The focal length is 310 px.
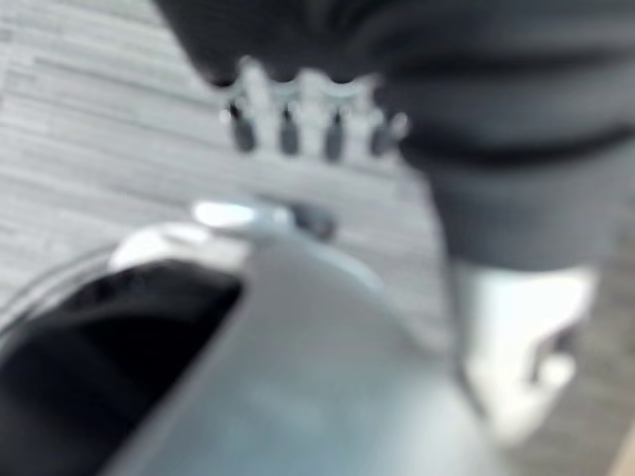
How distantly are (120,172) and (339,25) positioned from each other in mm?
586

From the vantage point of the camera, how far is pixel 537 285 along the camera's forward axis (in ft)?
0.420

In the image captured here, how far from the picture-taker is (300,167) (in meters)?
0.515

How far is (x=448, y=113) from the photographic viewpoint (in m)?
0.089

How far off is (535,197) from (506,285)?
0.152ft

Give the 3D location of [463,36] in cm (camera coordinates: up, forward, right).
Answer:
(5.1, 7.2, 3.2)

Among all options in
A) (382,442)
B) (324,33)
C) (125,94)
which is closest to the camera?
(324,33)

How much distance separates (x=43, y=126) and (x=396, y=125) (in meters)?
0.635

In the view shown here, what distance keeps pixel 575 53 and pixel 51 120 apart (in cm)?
67.9

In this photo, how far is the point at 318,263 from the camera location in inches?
6.33

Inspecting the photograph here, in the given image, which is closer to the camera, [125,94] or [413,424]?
[413,424]

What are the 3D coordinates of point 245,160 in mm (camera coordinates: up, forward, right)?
(158, 514, -130)

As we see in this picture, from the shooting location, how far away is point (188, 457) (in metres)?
0.082

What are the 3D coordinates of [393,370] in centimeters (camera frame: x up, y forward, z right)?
(-4.8, 12.9, 2.9)

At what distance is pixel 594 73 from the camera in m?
0.070

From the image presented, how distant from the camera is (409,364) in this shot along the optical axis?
0.443 feet

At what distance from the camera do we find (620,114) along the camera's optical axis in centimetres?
7.8

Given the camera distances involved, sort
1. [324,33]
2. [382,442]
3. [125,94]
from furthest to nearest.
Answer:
[125,94] > [382,442] > [324,33]

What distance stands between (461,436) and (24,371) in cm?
15.8

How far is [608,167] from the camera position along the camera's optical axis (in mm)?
87

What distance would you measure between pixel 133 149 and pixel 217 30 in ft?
1.753

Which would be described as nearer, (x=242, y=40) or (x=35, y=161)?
(x=242, y=40)

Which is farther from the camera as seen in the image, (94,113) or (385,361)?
(94,113)
